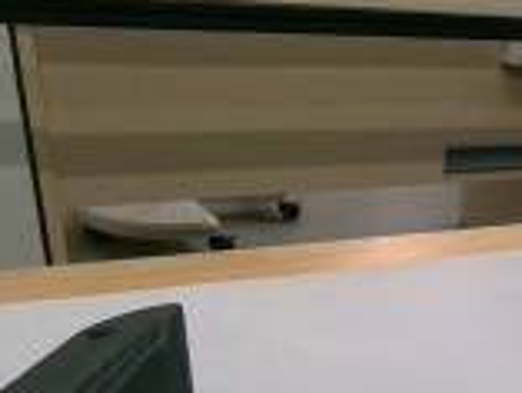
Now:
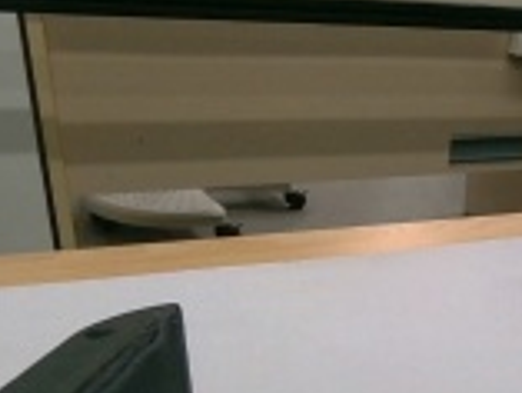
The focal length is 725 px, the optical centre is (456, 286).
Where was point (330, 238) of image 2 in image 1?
[323, 251]
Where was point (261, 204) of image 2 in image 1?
[255, 215]
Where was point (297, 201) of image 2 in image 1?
[291, 211]
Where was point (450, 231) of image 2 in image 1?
[444, 243]
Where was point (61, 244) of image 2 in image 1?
[52, 258]
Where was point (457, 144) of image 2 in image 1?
[451, 154]
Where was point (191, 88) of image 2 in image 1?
[183, 99]
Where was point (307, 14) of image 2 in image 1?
[300, 25]
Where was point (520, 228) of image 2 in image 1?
[516, 239]
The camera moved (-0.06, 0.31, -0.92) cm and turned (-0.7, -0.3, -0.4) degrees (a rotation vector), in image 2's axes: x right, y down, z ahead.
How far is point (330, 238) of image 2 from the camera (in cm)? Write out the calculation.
In image 1: (323, 251)
Lens distortion: small
Corrected for the turn = (323, 251) rotated by (0.7, 0.3, 0.4) degrees = (327, 241)
Disparity in x = 327 - 330 = -3 px, too small to triangulate
Depth by eye ≈ 52.0 cm
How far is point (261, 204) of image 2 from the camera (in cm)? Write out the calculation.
In image 1: (255, 215)
Lens distortion: small
Corrected for the turn = (255, 215) rotated by (0.7, 0.3, 0.4) degrees = (259, 205)
Disparity in x = 259 - 261 = -2 px, too small to triangulate
Depth by eye ≈ 221.7 cm
